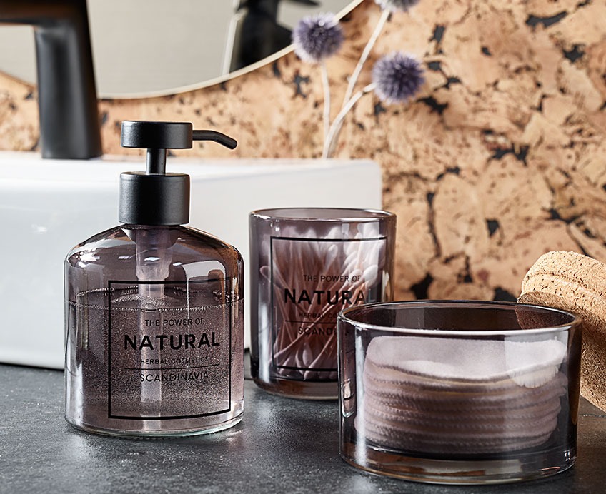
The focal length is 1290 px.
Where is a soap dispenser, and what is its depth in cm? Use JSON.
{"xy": [154, 308], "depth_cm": 64.9}
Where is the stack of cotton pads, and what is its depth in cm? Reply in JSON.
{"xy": [460, 394], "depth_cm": 58.5}
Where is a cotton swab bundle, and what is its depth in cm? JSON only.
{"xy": [319, 292], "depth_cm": 72.0}
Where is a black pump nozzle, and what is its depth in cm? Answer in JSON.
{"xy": [156, 182], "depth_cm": 65.7}
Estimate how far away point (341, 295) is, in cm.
72.1
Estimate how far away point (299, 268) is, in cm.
72.4
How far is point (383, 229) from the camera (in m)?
0.73
